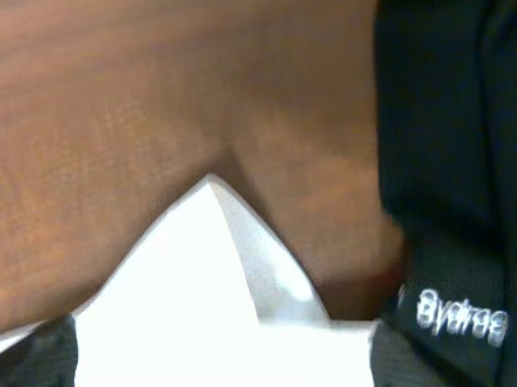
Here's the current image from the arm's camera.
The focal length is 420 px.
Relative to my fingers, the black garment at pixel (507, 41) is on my right.
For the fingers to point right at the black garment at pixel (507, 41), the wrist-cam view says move up.
